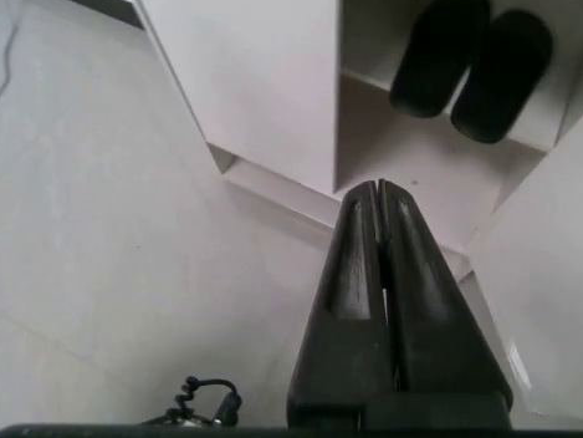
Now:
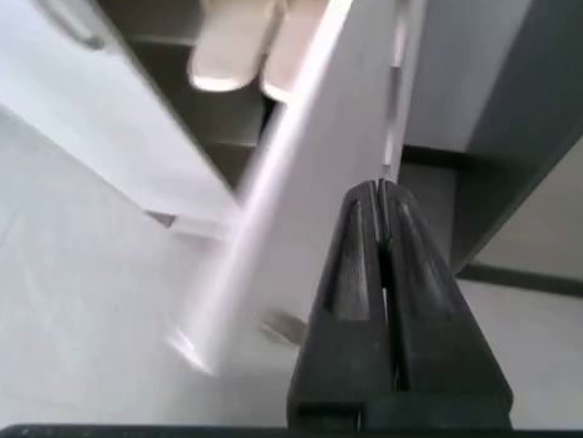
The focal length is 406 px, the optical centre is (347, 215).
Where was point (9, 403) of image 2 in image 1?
out of view
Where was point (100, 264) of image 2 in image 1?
[134, 193]
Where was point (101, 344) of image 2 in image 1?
[110, 281]
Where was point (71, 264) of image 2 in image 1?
[102, 185]
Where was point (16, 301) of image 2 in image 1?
[30, 209]
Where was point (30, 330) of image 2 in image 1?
[35, 244]
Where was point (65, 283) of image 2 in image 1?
[89, 203]
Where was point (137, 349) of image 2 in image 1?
[149, 298]
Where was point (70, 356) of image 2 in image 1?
[70, 285]
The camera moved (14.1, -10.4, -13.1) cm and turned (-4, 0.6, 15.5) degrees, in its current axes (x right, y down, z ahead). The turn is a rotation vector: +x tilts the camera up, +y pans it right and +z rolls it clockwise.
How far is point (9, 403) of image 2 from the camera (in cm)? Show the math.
Same point in image 1: out of view, so can't triangulate
Depth: about 94.7 cm
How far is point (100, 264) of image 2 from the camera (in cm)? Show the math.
Same point in image 1: (134, 193)
Lens distortion: small
Without the rotation = (134, 193) rotated by (4, -0.6, -15.5) degrees = (126, 223)
Disparity in y = 223 - 264 = -41 px
Pixels from centre = 223 - 215 = 8 px
Depth = (focal length * move down - pixels from centre * move ahead) / disparity = (406 * (-10.4) - 8 * (-13.1)) / (-41) = (-4222.4 - (-104.8)) / (-41) = -4117.6 / (-41) = 100.4 cm
